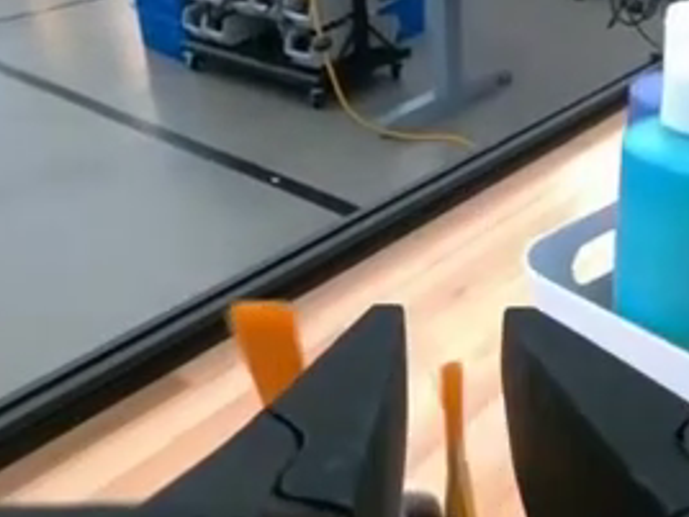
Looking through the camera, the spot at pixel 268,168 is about 8.7 ft away.
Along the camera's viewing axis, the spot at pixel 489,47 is 11.6 ft out.
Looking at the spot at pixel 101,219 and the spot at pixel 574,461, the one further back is the spot at pixel 101,219.
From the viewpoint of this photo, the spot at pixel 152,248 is 7.5 ft away.
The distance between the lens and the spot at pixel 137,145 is 9.6 ft.
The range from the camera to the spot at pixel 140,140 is 9.7 ft.
